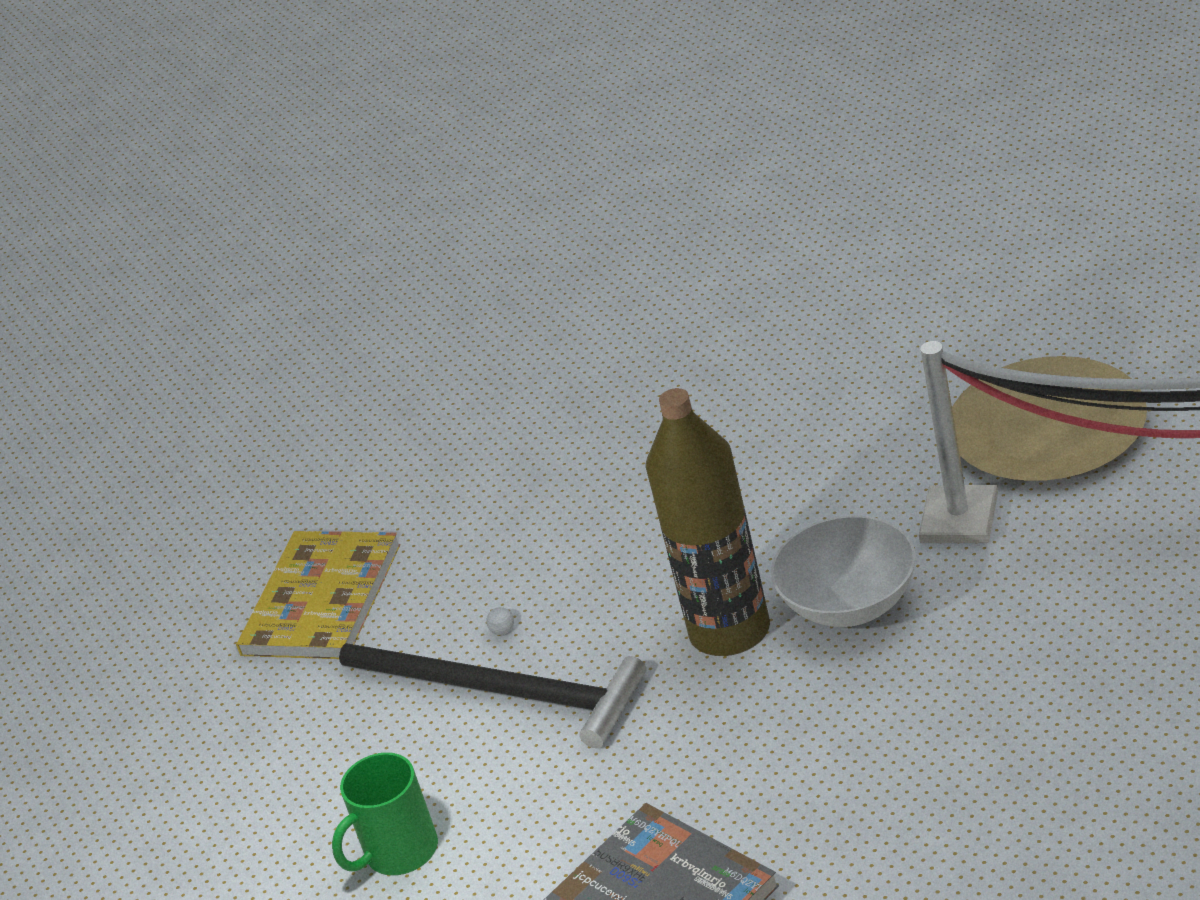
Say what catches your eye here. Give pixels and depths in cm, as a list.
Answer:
- bottle (706, 531): 269.2 cm
- plate (1037, 438): 296.1 cm

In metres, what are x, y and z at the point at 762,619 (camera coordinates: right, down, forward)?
(0.170, 0.177, 2.796)

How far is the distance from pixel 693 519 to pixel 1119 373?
60.4 cm

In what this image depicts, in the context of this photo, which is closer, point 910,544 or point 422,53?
point 910,544

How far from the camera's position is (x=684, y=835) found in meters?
2.582

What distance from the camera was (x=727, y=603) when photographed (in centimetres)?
275.3

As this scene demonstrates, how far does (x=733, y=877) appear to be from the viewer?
8.288ft

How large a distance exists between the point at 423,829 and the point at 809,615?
1.493 feet

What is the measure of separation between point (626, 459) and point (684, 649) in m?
0.343

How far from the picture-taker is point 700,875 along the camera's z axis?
2537 millimetres

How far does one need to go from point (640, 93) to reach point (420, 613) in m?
1.062

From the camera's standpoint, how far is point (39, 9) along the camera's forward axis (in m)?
4.333

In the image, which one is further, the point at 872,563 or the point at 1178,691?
the point at 872,563

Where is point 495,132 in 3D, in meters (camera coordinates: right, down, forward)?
(-0.146, -0.443, 3.729)

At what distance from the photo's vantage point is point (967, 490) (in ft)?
9.515

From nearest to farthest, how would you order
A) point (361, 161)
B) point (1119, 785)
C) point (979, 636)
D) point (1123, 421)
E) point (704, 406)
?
point (1119, 785)
point (979, 636)
point (1123, 421)
point (704, 406)
point (361, 161)

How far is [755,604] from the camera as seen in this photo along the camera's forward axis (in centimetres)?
277.6

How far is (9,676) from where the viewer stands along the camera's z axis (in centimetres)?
301.6
